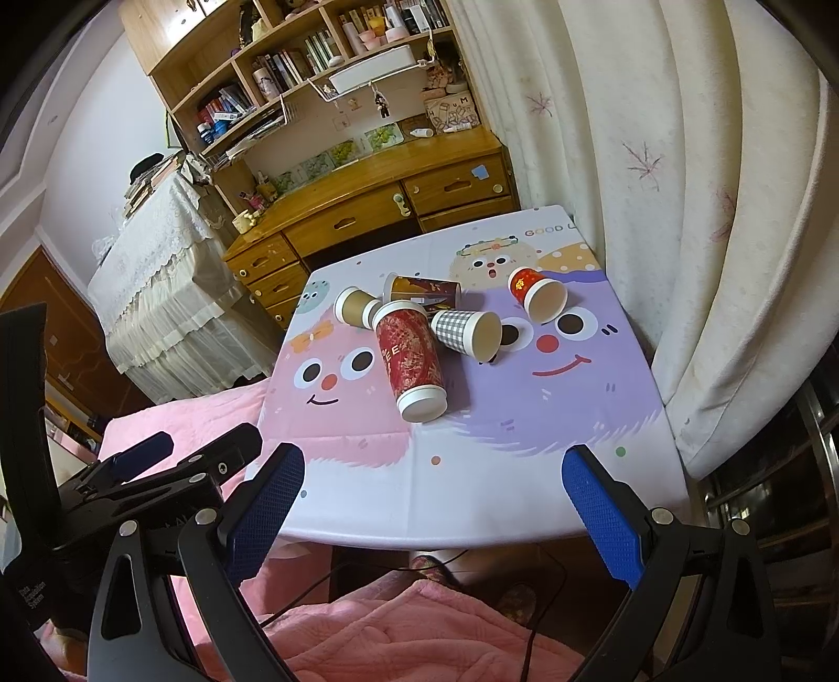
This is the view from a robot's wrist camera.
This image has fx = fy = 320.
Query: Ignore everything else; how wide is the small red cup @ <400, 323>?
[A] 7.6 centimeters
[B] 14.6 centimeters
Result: A
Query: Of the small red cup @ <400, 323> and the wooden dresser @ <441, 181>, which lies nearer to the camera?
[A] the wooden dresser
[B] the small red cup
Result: B
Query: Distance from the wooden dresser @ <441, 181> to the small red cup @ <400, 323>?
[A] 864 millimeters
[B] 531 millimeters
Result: A
